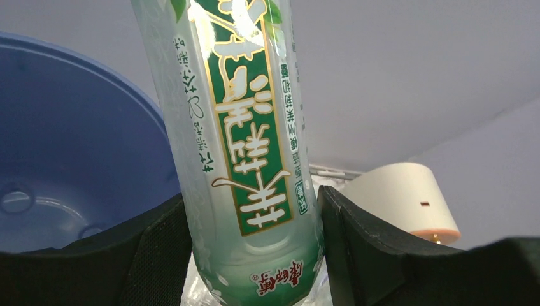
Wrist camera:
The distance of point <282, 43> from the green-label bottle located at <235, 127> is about 33 mm.
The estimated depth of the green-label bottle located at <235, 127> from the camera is 91 mm.
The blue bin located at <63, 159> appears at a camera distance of 352 mm.
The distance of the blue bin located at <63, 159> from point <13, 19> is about 172 mm.
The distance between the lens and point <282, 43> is 95 mm.
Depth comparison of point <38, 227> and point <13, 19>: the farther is point <38, 227>.
